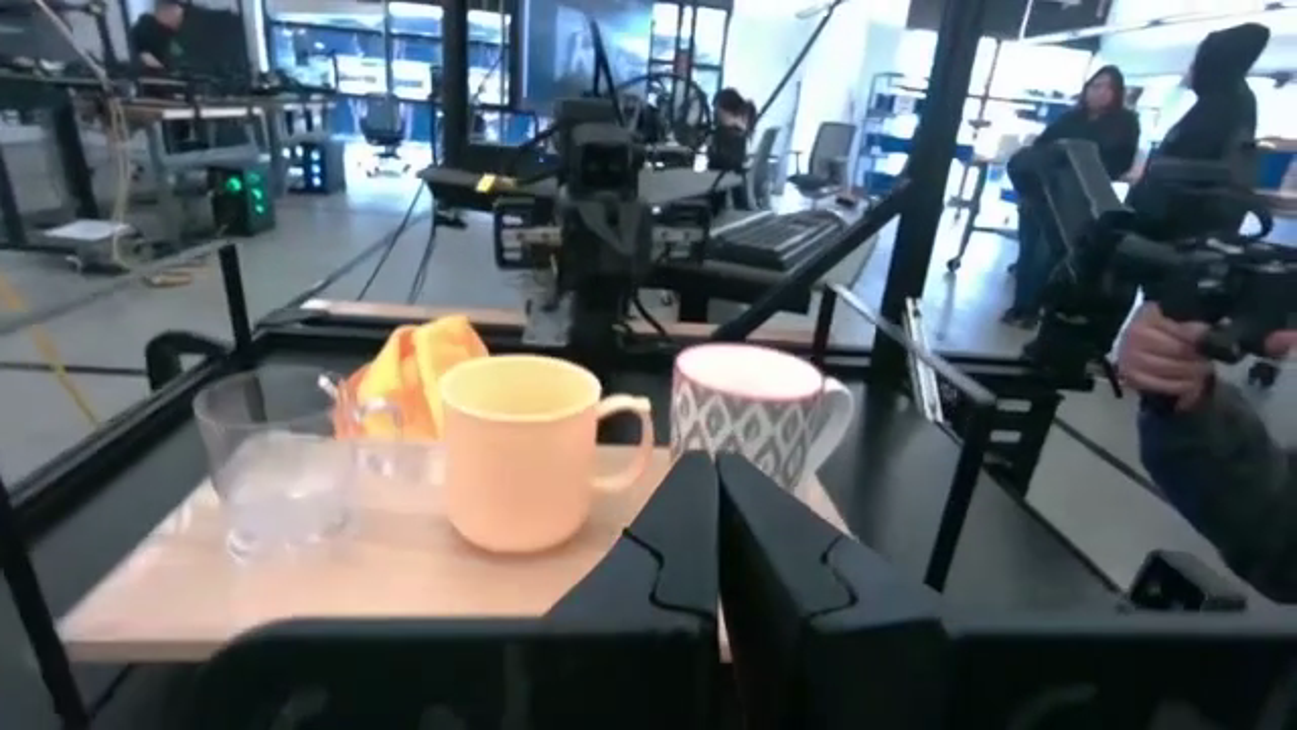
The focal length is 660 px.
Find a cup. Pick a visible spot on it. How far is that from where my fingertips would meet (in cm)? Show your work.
Where the fingertips would meet: pixel (714, 486), depth ≈ 11.0 cm
Cup: pixel (542, 439), depth ≈ 33.1 cm
Ahead = object depth − fingertip depth = 33.1 − 11.0 = 22.1 cm
Right of the fingertips ≈ -6.6 cm
Down from the fingertips ≈ 1.5 cm
Straight-line distance = √(ahead² + right² + down²) = √(22.1² + (-6.6)² + 1.5²) = 23.1 cm
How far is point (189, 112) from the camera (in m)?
4.713
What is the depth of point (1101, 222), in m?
0.763
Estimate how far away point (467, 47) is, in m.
1.150
